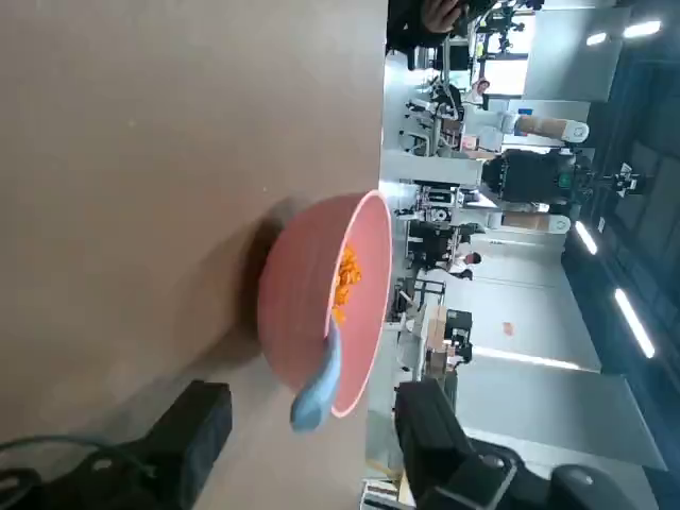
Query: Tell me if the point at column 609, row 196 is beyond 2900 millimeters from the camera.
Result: Yes.
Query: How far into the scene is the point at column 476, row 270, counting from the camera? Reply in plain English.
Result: The z-distance from the camera to the point at column 476, row 270 is 817.1 centimeters.
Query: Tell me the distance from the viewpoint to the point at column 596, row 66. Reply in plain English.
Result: From the lens, the point at column 596, row 66 is about 693.2 centimeters away.
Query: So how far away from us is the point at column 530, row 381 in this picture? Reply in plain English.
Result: Relative to the camera, the point at column 530, row 381 sits at a depth of 591.4 centimeters.
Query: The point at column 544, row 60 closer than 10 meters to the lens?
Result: Yes.
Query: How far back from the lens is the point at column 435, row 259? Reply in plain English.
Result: Looking through the camera, the point at column 435, row 259 is about 710.7 centimeters away.
